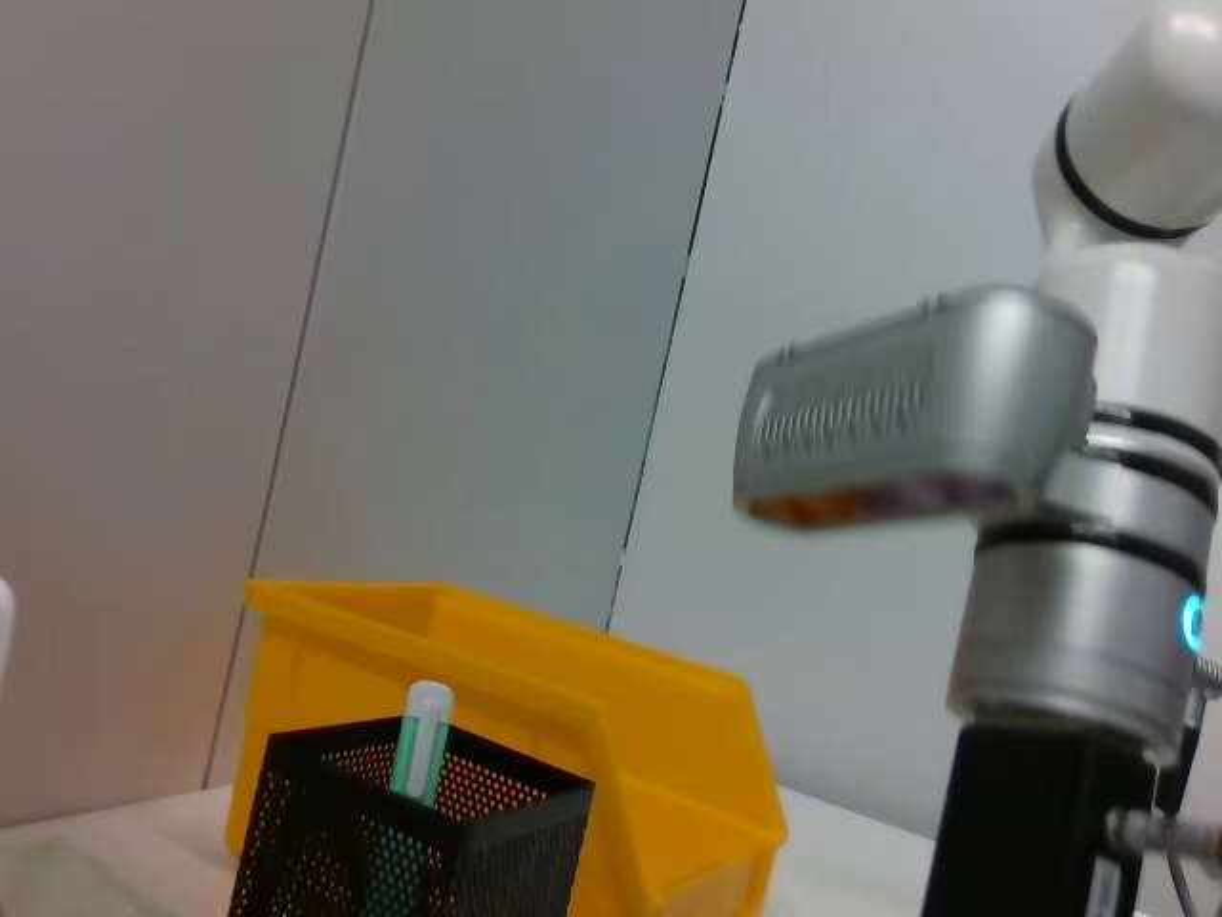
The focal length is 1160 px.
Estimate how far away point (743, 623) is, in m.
0.92
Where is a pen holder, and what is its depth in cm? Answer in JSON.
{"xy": [337, 845], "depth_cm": 31.6}
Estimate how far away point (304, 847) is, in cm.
32.1
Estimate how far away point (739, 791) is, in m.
0.53
